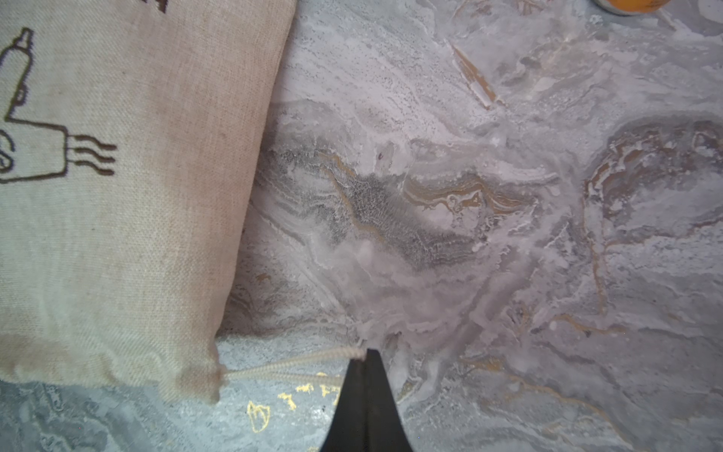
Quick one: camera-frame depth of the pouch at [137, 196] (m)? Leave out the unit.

0.12

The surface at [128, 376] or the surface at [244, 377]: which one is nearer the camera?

surface at [128, 376]

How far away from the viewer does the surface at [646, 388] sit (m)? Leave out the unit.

0.15

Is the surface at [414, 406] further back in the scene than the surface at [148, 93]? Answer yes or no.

Yes.

